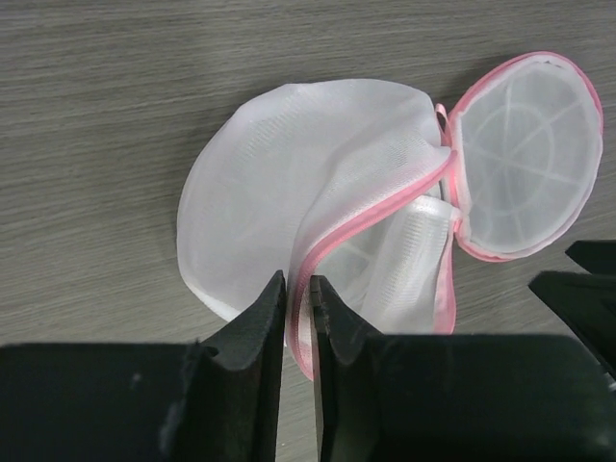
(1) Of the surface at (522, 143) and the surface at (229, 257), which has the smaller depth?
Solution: The surface at (229, 257)
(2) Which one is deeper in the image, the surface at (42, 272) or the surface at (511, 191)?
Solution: The surface at (511, 191)
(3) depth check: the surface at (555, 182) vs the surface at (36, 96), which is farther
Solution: The surface at (555, 182)
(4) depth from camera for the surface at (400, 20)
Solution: 255 mm
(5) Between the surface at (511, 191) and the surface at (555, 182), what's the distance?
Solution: 41 mm
